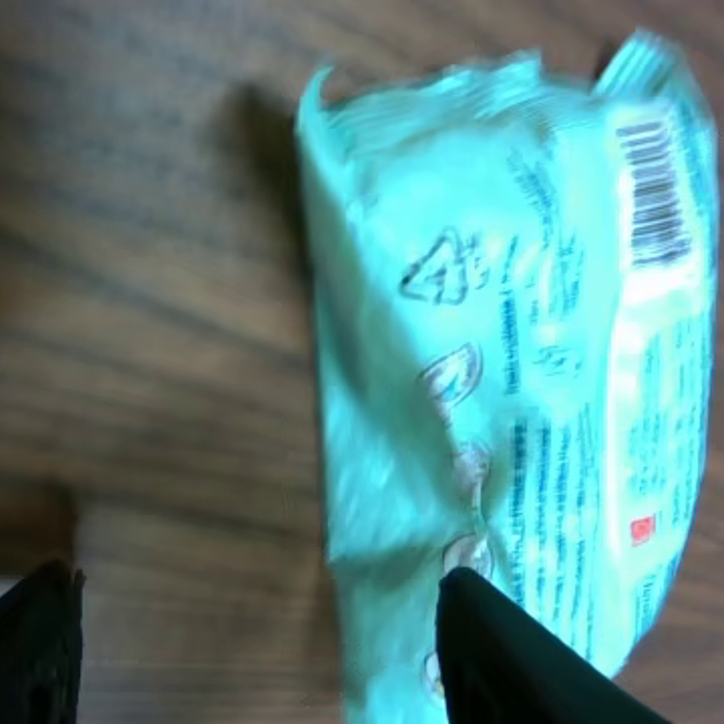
| distance from fingertips to the teal tissue pack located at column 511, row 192 | 2.6 inches |
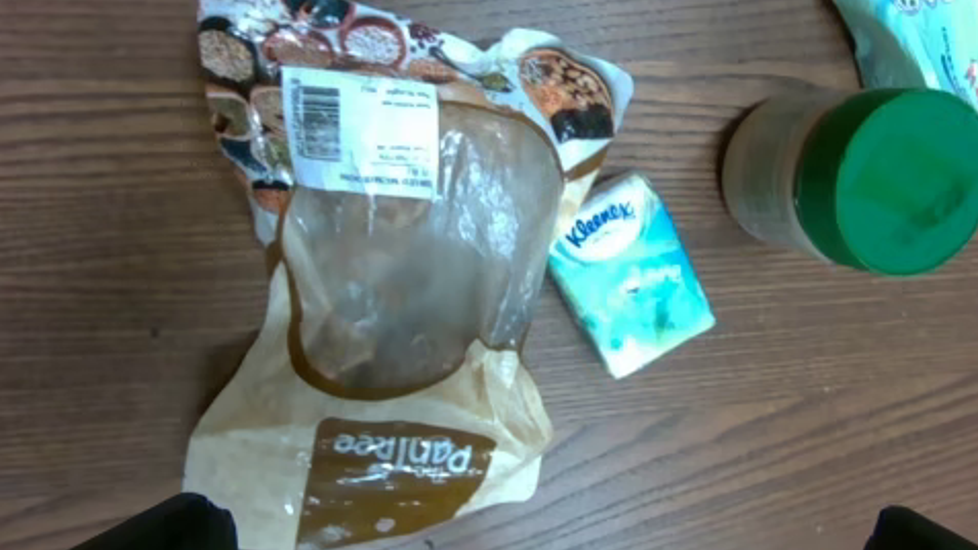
| distance from fingertips to the green-lidded jar | 7.4 inches |
